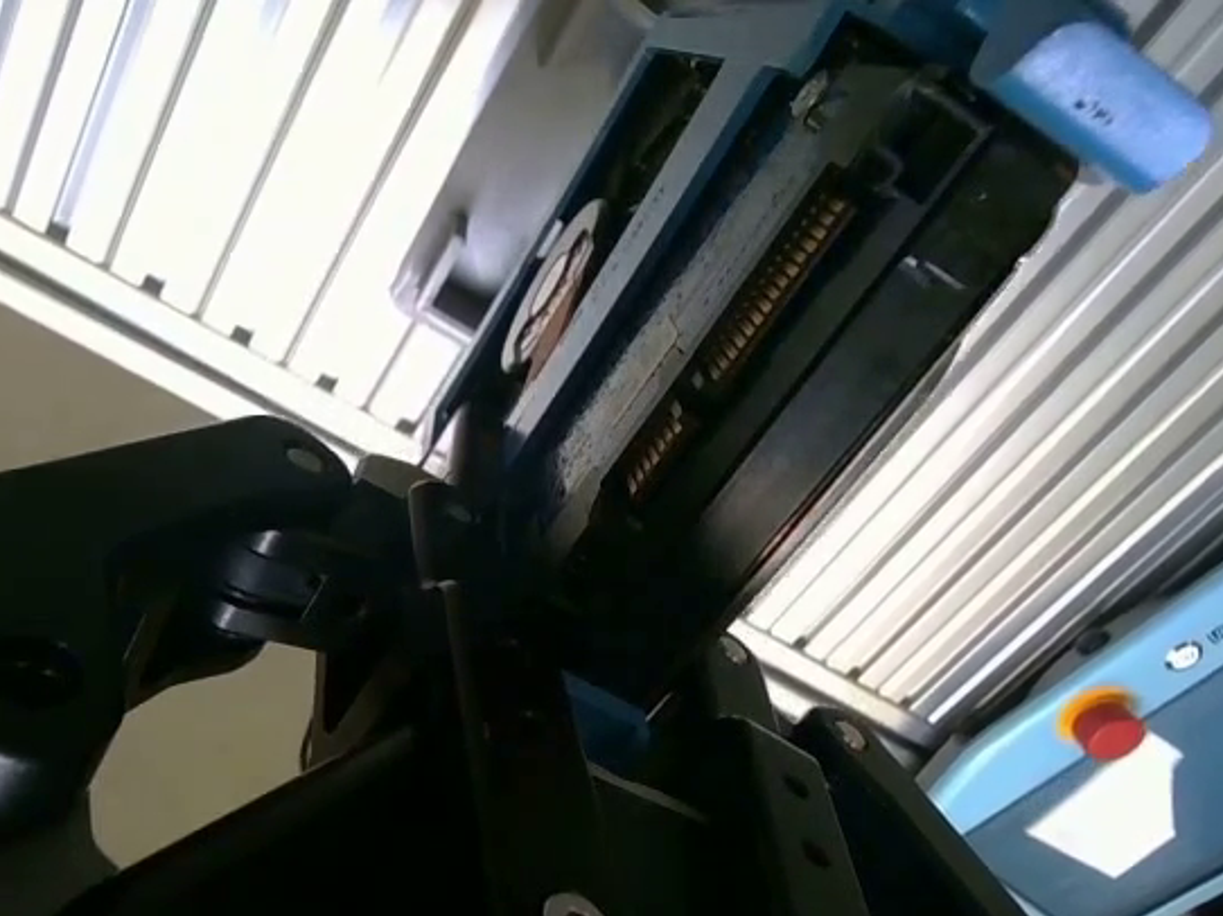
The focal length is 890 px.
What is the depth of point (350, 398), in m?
0.40
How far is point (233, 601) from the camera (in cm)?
9.9
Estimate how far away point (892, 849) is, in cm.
9.9
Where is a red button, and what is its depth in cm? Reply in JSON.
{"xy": [1109, 732], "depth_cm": 43.3}
